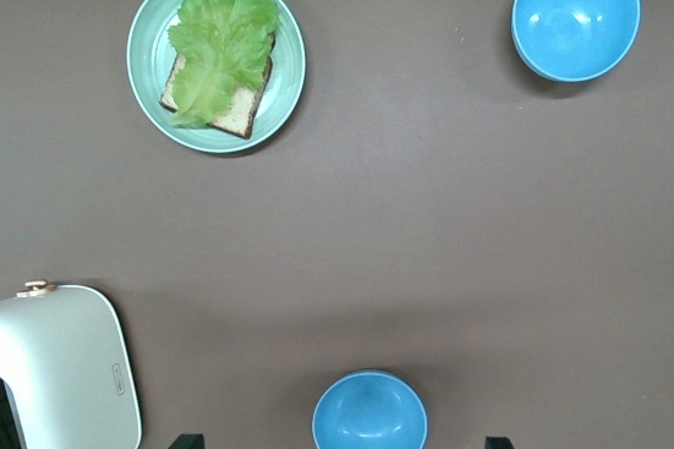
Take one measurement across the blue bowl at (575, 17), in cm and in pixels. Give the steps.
Real size ≈ 13.3 cm
Opposite edges: (511, 25), (637, 25)
Size in the image = 637 − 511 = 126 px
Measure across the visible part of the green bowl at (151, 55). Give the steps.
Real size ≈ 19.9 cm
Opposite edges: (127, 61), (305, 61)
Size in the image = 305 − 127 = 178 px
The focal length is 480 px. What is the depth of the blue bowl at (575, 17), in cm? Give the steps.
Distance = focal length × real size ÷ size in the image = 480 × 13.3 ÷ 126 = 50.7 cm
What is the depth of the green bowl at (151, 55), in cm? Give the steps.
Distance = focal length × real size ÷ size in the image = 480 × 19.9 ÷ 178 = 53.7 cm
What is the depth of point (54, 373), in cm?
45.2
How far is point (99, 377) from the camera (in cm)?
52.5
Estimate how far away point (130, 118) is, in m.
0.557
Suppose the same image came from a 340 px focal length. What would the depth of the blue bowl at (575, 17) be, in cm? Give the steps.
Distance = focal length × real size ÷ size in the image = 340 × 13.3 ÷ 126 = 35.9 cm
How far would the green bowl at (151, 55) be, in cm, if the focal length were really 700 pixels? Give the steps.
Distance = focal length × real size ÷ size in the image = 700 × 19.9 ÷ 178 = 78.3 cm
